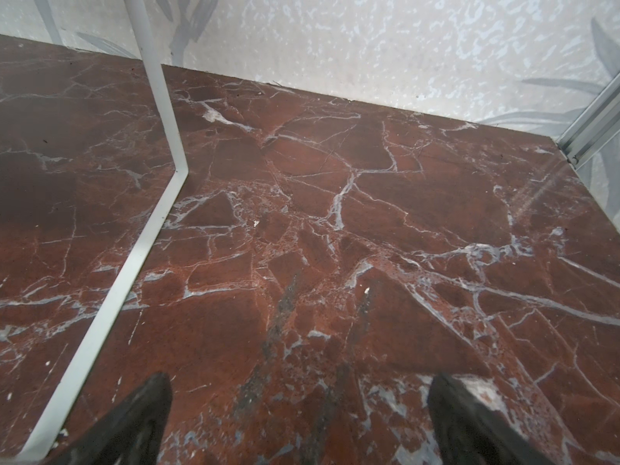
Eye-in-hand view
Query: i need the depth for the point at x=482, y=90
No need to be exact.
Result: around 382 mm
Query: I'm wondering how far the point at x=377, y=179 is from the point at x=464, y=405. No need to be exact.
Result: around 220 mm
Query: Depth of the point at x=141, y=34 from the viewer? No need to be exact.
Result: around 155 mm
